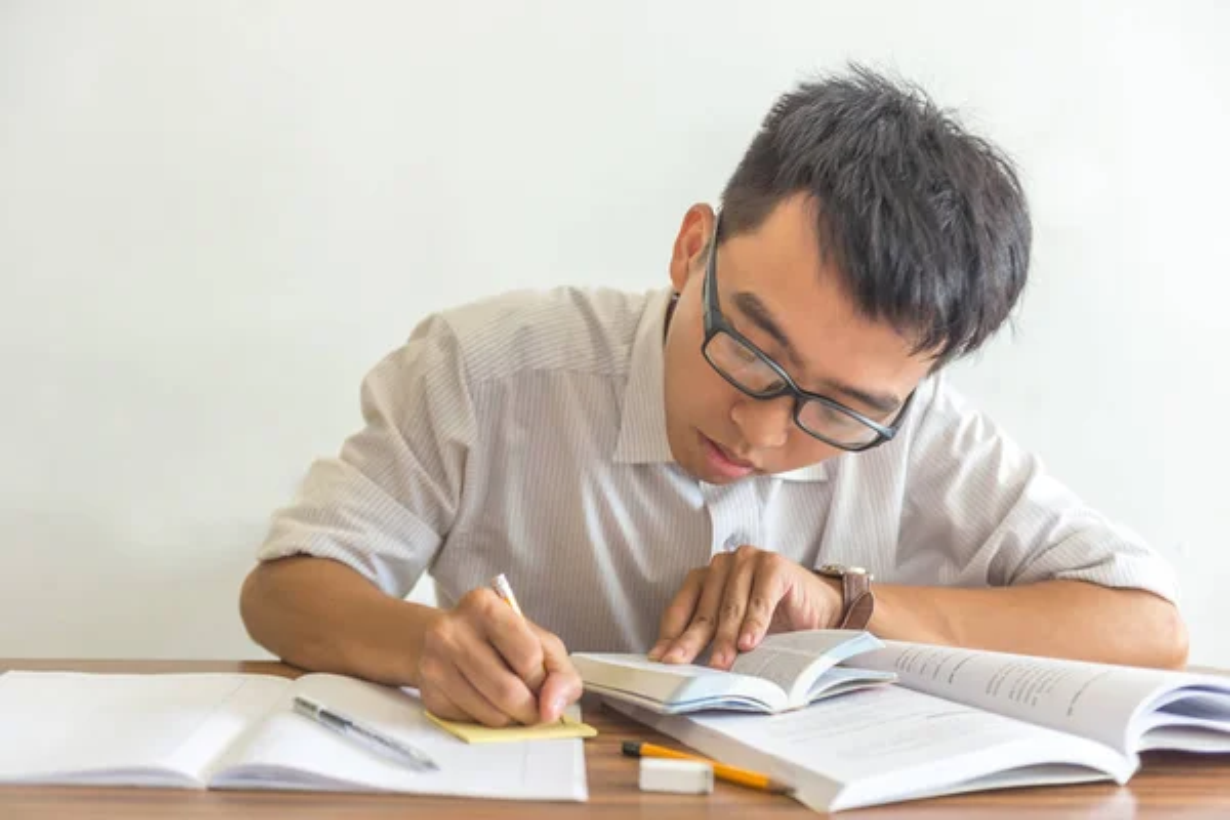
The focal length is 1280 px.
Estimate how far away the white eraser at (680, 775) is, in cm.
87.7
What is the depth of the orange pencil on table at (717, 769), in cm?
91.0
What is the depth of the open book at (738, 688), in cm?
112.8
